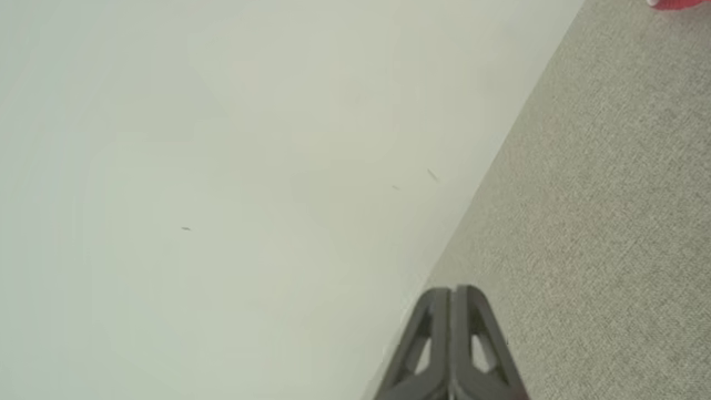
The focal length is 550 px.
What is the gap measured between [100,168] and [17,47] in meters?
0.127

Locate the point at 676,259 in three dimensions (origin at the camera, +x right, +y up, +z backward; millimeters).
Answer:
(134, -23, -206)

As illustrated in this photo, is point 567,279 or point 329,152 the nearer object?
point 567,279

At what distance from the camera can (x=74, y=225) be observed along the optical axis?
0.662m

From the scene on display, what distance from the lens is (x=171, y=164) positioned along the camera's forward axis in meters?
0.659

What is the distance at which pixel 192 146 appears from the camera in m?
0.660

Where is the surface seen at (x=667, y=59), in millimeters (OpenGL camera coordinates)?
(170, 80, -282)

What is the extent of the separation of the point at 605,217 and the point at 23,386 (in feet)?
2.495

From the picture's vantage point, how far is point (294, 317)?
739 mm

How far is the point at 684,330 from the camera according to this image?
0.185 metres

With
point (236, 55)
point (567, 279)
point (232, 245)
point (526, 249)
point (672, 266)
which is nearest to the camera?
point (672, 266)

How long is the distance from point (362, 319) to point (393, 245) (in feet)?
0.397

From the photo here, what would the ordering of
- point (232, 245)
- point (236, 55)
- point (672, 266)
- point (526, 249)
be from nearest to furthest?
point (672, 266)
point (526, 249)
point (236, 55)
point (232, 245)

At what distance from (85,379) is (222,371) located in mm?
162

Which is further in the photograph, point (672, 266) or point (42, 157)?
point (42, 157)

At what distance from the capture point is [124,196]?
65.2cm

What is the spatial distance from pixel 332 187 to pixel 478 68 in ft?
0.713

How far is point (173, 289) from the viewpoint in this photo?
2.318ft

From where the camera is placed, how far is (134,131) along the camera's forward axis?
24.38 inches

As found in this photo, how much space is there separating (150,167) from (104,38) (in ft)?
0.434

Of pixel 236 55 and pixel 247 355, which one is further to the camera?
pixel 247 355

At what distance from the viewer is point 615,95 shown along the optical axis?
0.326 m

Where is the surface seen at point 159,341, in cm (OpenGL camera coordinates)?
(-24.9, -18.3, -73.4)
